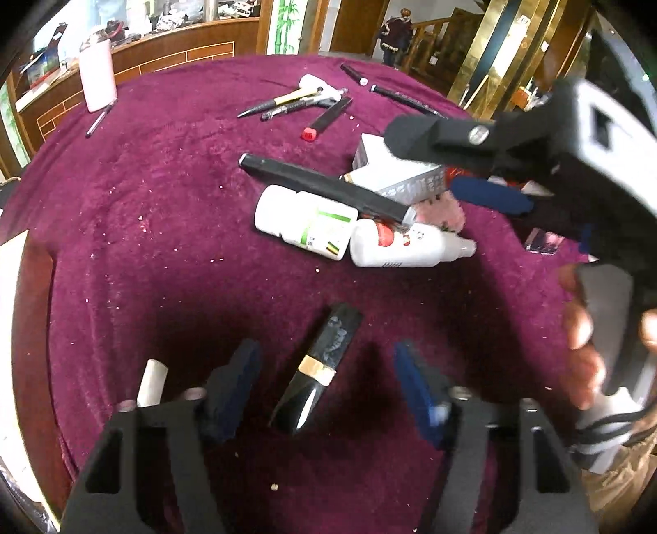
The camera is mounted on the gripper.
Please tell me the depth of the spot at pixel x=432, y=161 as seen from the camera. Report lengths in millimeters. 76 millimetres.
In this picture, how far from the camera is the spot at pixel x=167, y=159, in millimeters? 187 millimetres.
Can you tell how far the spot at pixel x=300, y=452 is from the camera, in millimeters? 104 millimetres.
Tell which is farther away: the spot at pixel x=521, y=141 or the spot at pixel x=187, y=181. The spot at pixel x=187, y=181.
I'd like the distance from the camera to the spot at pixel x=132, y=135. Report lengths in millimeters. 201 millimetres.
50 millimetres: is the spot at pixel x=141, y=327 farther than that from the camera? Yes.
